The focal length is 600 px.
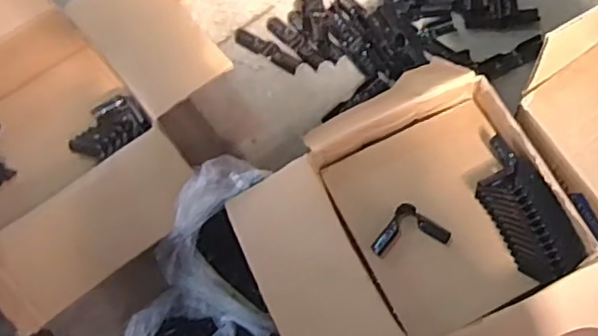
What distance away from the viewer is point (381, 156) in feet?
2.87

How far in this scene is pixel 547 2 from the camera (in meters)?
1.03

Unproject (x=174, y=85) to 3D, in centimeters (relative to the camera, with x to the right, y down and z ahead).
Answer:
(-17.1, -11.6, 93.8)

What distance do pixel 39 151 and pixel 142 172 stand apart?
0.27m

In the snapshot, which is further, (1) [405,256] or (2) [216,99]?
(2) [216,99]

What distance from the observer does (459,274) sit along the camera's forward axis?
77.4cm

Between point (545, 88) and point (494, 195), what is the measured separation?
0.547ft

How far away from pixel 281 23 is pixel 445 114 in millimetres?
360

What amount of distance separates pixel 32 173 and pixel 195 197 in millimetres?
314

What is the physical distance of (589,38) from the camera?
760 mm

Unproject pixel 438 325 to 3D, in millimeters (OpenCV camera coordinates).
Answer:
(180, 202, 735)

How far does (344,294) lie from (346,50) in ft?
1.56

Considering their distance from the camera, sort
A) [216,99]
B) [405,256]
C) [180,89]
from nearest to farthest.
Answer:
[405,256], [180,89], [216,99]

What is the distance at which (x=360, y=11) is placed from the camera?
107.8 cm

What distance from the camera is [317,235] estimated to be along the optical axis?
770 mm

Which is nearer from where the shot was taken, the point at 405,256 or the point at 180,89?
the point at 405,256

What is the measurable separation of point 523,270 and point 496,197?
109 millimetres

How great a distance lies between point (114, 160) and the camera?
83.6cm

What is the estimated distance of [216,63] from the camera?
952mm

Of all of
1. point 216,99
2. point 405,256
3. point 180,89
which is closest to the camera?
point 405,256

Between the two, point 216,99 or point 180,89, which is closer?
point 180,89

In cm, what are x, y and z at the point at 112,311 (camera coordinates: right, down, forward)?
(-26.8, 21.8, 94.5)

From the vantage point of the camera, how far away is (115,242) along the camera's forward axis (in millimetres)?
849
